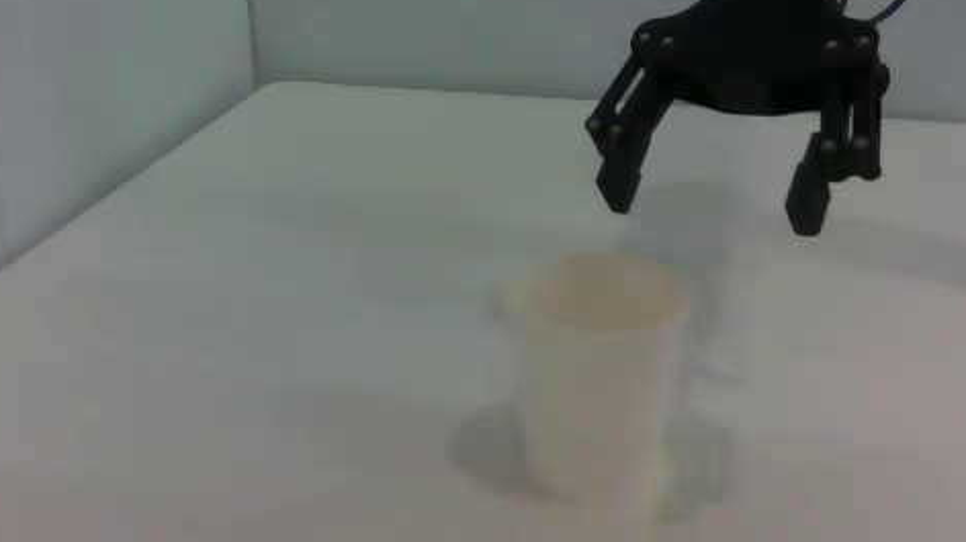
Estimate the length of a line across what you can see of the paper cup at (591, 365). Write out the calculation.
True span ≈ 10.0 cm
Opposite edges: (577, 503), (603, 253)
Span in pixels = √((603 − 577)² + (503 − 253)²) = 251 px
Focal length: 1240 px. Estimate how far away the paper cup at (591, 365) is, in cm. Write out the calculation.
Depth = focal length × true span / span in pixels = 1240 × 10.0 / 251 = 49.4 cm
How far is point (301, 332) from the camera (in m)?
0.635
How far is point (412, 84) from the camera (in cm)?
102.1
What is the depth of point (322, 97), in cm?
101.2
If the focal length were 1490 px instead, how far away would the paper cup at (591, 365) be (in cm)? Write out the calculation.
Depth = focal length × true span / span in pixels = 1490 × 10.0 / 251 = 59.4 cm
